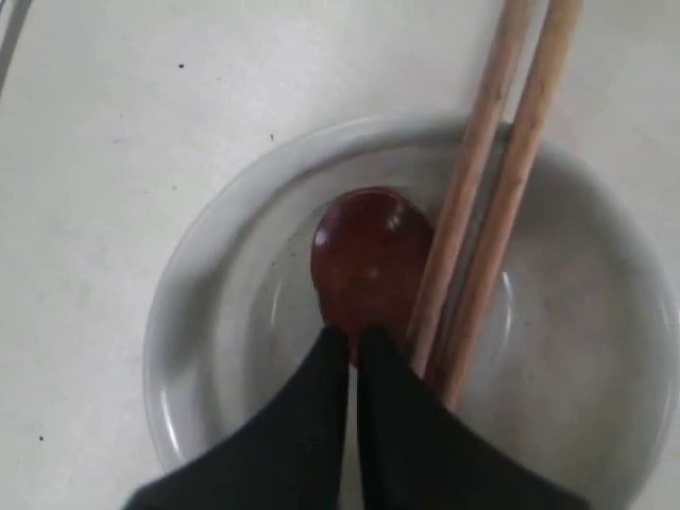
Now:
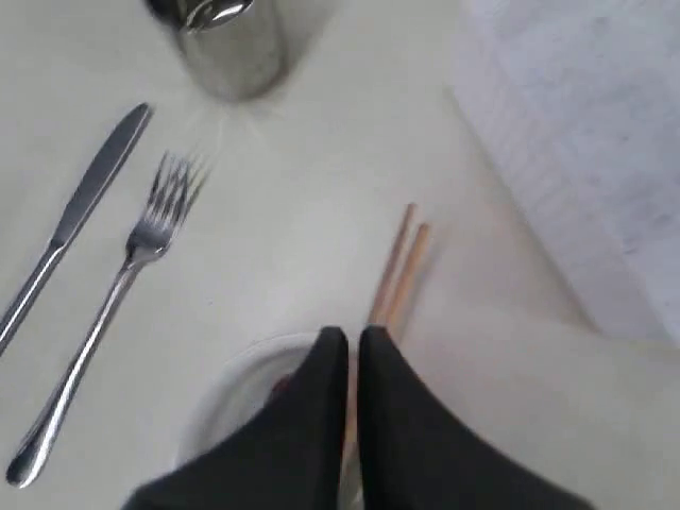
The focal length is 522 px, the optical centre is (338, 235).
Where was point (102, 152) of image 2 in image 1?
out of view
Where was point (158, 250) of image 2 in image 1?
out of view
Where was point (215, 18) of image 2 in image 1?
out of view
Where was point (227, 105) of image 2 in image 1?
out of view
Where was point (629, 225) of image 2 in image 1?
out of view
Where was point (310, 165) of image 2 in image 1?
out of view
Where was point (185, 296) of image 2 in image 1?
[146, 52]
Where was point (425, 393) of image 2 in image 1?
on the gripper
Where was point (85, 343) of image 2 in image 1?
out of view
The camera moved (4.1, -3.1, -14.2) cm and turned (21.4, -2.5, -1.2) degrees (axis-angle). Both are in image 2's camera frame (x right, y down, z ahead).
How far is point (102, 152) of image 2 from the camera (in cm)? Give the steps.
Match in image 1: out of view, so can't triangulate
Estimated depth ≈ 34.3 cm
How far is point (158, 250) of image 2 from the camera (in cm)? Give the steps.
Match in image 1: out of view, so can't triangulate
Estimated depth ≈ 32.9 cm
